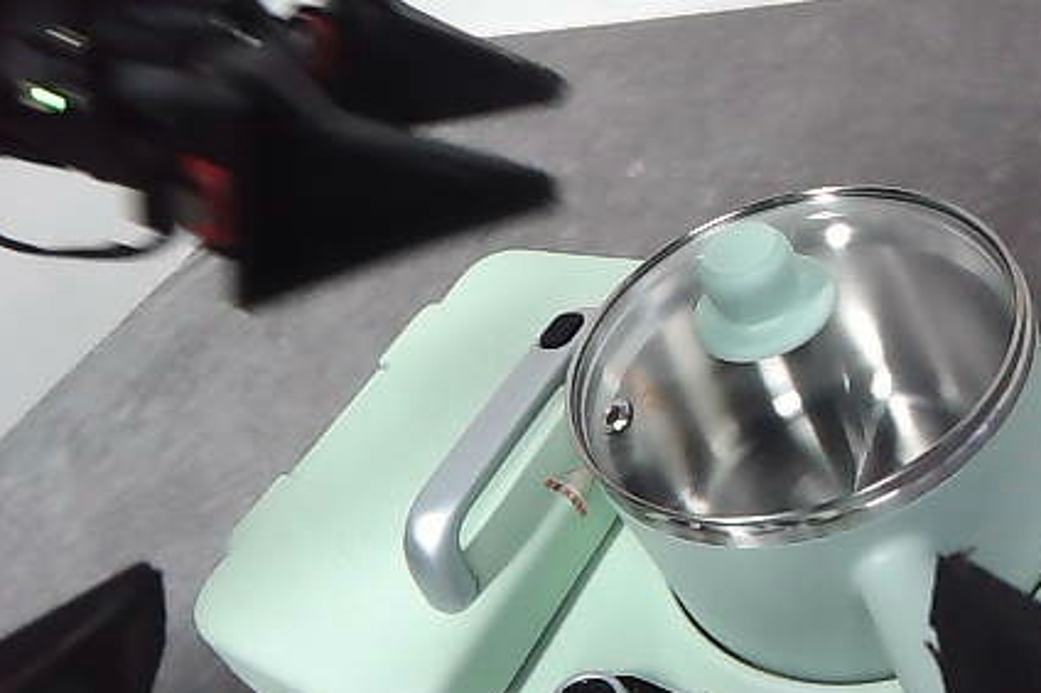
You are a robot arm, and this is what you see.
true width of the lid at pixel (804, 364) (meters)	0.106
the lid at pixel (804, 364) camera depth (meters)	0.358
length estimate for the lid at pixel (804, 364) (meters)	0.153
